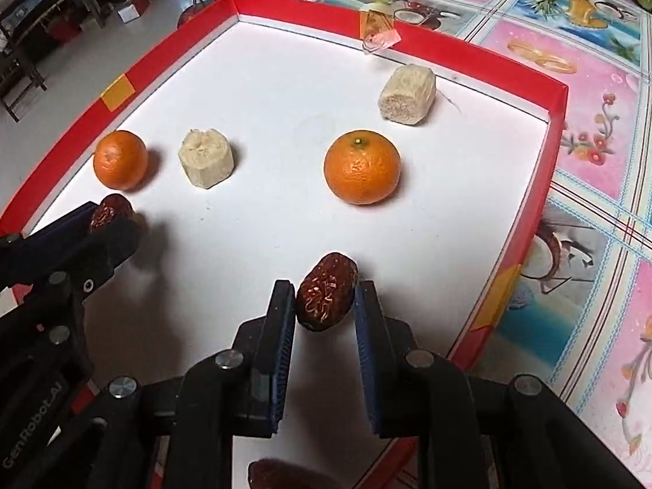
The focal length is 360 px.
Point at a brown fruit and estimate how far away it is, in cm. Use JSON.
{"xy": [326, 291], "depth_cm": 11.5}
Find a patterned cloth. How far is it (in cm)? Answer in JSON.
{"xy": [584, 297], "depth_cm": 11.7}
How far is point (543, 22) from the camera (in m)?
0.223
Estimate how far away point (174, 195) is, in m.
0.177
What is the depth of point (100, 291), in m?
0.154
